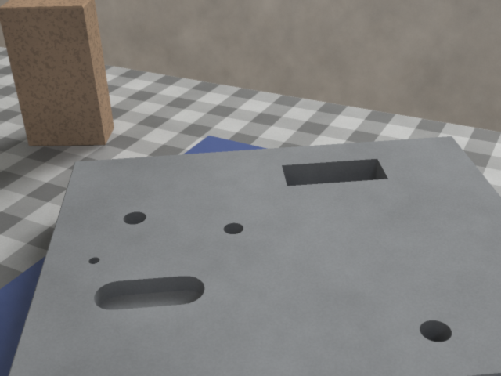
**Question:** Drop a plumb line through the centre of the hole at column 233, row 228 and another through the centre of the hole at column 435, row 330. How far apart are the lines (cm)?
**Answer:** 9 cm.

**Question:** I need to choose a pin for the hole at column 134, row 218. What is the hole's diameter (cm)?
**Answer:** 1 cm.

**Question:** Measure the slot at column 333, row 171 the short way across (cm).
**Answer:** 2 cm.

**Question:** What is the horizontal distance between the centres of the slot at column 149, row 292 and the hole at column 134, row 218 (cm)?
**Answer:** 5 cm.

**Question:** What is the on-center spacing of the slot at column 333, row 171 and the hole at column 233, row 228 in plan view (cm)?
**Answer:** 6 cm.

